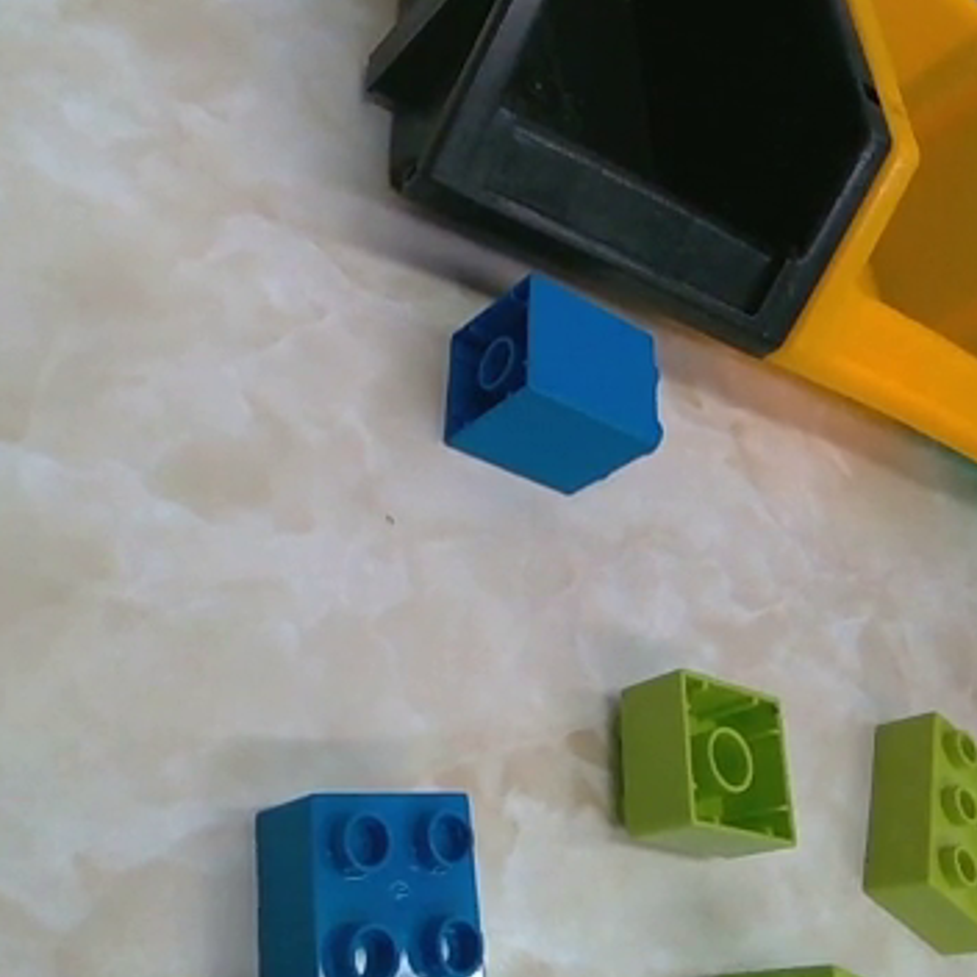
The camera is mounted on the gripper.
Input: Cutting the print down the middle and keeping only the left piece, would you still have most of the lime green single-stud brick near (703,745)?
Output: No
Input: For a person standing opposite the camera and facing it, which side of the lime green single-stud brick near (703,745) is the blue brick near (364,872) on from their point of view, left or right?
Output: Right
